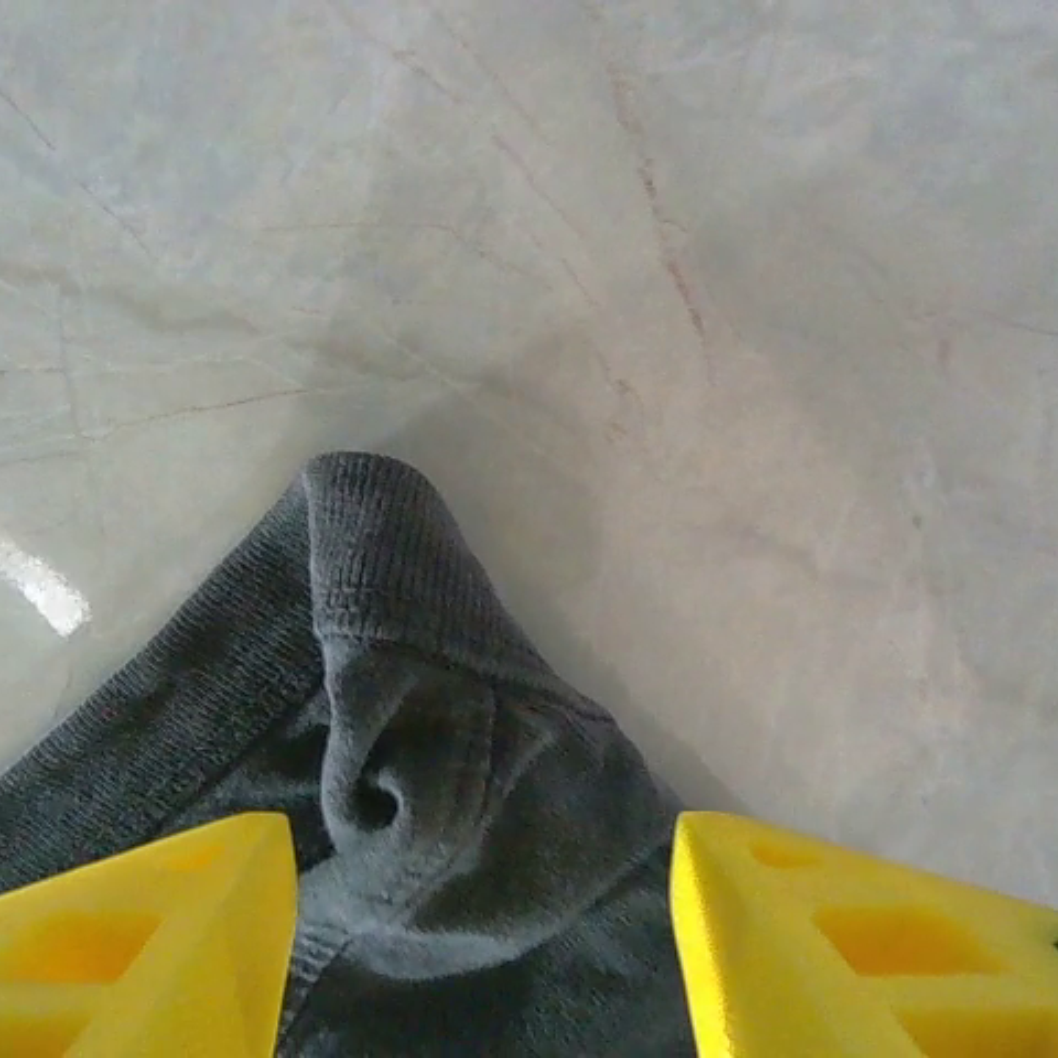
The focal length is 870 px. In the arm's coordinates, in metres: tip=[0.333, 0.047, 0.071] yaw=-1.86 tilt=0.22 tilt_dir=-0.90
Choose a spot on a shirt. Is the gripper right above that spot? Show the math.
Shirt: at (424, 728)
Going straight down, the gripper lands at: (455, 731)
Gap right in the image ≈ -0.004 m
Gap up in the image ≈ 0.001 m
Image right, in the arm's axes = (cos(yaw), sin(yaw)) = (cos(-1.86), sin(-1.86)) = (-0.285, -0.958)
Image up, in the arm's axes = (-sin(yaw), cos(yaw)) = (0.958, -0.285)
Move = gap right × image right + gap up × image up = -0.004 × (-0.285, -0.958) + 0.001 × (0.958, -0.285) = (0.002, 0.004) m
New position = tip + move = (0.333, 0.047) + (0.002, 0.004) = (0.335, 0.051) m
Length of the move = √(0.002² + 0.004²) = 0.004 m
Lined up (within 0.02 m)? 0.004 < 0.02, so yes
